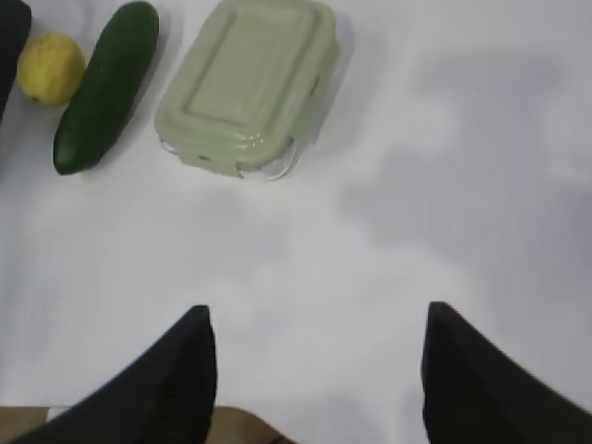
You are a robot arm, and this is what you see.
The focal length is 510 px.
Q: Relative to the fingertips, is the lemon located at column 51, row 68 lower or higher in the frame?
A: Higher
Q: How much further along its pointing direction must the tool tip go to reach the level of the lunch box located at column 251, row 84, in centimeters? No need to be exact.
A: 27
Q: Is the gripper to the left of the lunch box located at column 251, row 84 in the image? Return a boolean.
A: False
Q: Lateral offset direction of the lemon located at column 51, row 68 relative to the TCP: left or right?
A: left
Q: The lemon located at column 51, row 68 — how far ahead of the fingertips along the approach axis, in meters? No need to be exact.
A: 0.35
